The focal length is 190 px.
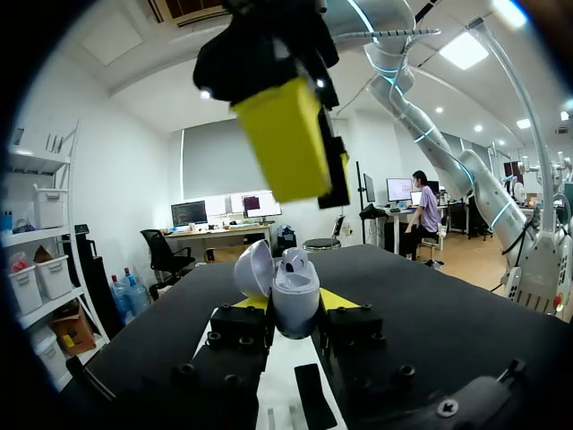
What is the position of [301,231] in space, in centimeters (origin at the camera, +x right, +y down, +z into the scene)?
(9.2, 20.0, 293.6)

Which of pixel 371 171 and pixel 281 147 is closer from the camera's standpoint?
pixel 281 147

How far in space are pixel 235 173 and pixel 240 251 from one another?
191.6cm

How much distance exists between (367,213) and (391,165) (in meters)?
1.38

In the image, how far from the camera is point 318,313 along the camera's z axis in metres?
0.10

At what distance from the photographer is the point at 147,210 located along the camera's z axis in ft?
6.76

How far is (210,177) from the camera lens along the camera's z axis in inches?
110.58

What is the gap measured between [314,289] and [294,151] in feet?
0.22

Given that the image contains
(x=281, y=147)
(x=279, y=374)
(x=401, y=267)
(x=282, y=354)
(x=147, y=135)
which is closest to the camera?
(x=281, y=147)

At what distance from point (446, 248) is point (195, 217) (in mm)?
3978

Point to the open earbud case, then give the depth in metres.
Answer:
[294, 282], 0.095 metres

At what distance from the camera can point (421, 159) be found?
3037mm

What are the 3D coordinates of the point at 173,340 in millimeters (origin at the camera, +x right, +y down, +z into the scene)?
(-189, 189, 200)

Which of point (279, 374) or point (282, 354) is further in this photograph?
point (282, 354)

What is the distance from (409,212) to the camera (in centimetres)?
213.3

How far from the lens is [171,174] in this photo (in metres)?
2.71

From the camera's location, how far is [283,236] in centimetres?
247.7

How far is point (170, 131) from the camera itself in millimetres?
2527
